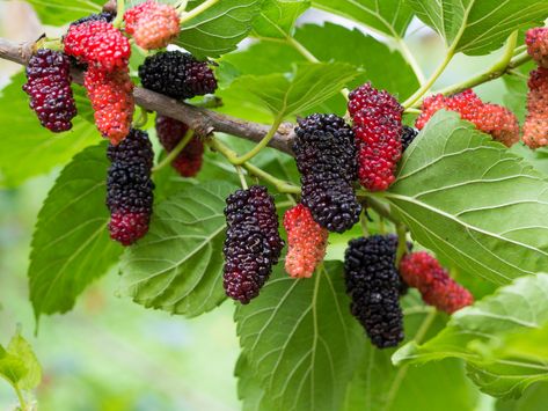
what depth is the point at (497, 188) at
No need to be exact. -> About 277 millimetres.
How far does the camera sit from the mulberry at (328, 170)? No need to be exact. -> About 273 millimetres.
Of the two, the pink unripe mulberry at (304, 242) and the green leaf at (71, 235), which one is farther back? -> The green leaf.
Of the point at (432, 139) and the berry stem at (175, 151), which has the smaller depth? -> The point at (432, 139), by the look of it.
